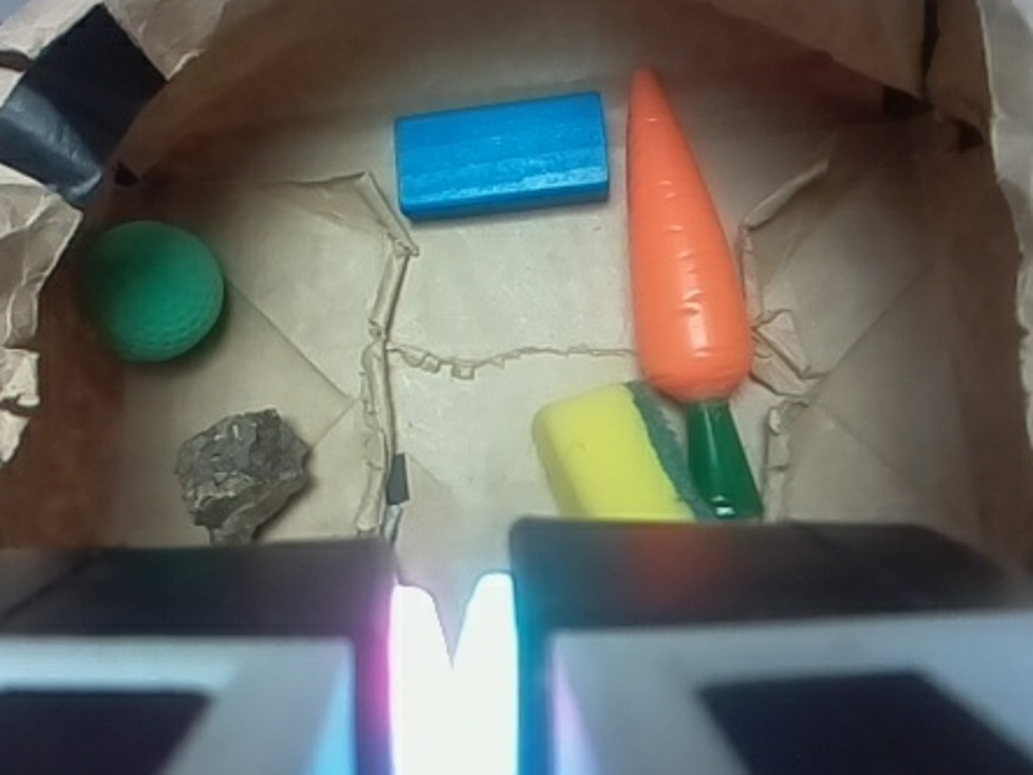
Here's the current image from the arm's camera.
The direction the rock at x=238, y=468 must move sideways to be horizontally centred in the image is right.
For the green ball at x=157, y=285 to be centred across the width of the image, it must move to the right.
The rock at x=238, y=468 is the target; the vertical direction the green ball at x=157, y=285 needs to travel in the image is down.
